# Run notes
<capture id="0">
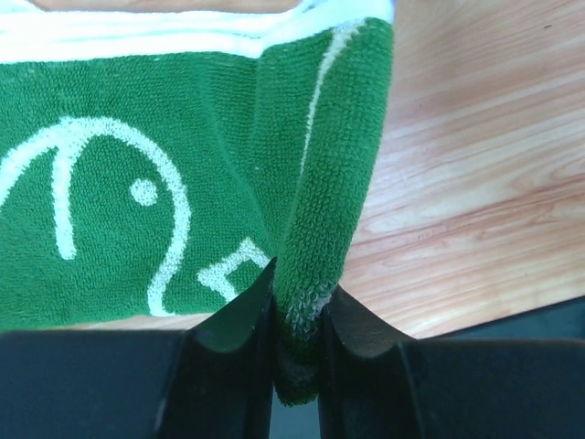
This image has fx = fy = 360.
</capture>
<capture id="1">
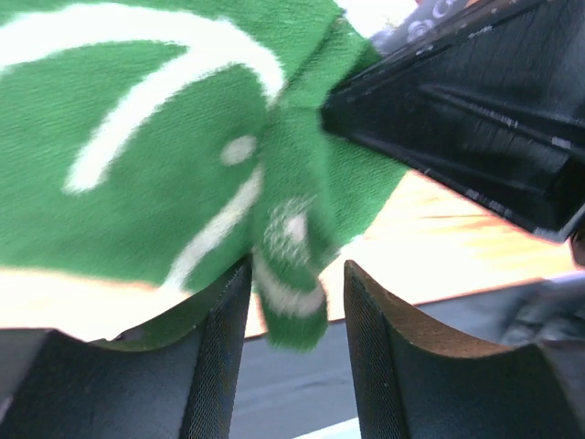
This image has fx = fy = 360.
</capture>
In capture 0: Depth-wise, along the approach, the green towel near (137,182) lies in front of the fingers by 3 cm.
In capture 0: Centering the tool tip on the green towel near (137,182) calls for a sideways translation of 7 cm to the left.
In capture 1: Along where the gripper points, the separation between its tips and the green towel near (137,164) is 1 cm.
